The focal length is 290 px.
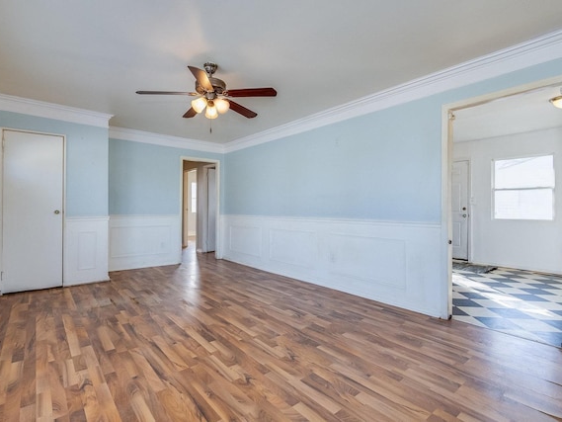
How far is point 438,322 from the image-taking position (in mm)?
2900

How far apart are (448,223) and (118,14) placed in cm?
338

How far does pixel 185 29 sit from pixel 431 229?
9.69 feet

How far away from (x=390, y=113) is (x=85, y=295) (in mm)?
4362

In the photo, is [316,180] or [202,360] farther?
[316,180]

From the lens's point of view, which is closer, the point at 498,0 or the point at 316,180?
the point at 498,0

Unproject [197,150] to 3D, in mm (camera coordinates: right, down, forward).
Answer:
(-1716, -1226, 5830)

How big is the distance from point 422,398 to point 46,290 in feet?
14.6

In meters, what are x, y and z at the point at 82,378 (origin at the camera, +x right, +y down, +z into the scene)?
(-1.29, 1.09, 1.83)

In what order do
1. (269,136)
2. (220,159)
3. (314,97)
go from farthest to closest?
1. (220,159)
2. (269,136)
3. (314,97)

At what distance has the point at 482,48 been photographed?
8.37 feet

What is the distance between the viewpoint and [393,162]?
3423 millimetres

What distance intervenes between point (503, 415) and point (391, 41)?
2649 millimetres

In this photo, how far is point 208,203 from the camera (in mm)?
7093

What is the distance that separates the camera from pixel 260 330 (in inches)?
104

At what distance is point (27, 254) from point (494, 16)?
5448mm

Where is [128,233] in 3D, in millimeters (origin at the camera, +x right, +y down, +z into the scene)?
(-2724, 406, 5070)

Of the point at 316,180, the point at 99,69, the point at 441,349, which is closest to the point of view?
the point at 441,349

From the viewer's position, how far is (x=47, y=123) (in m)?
3.80

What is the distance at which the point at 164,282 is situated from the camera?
424 cm

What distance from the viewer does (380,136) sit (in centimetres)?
354

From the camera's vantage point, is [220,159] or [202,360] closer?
[202,360]

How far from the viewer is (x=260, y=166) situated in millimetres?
5364
